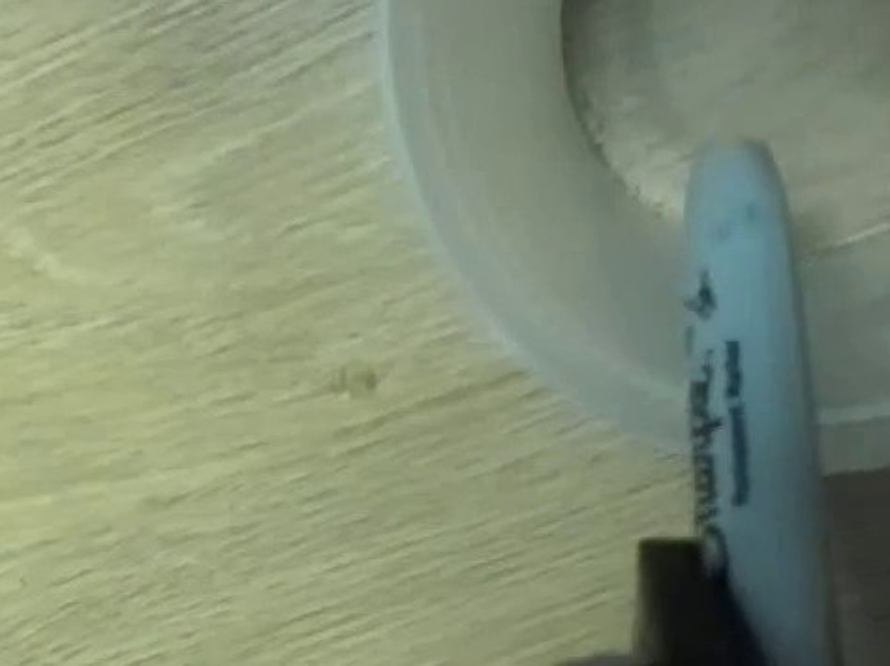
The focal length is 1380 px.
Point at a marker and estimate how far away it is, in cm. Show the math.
Location: (746, 325)
Endpoints: (698, 540), (823, 522)
Span in the image = √((823 - 698)² + (540 - 522)²) = 126 px
True span ≈ 1.5 cm
Depth = focal length · true span / span in the image = 1380 · 1.5 / 126 = 16.4 cm
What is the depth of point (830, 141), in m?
0.25
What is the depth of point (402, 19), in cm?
18.8
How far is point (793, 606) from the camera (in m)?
0.16
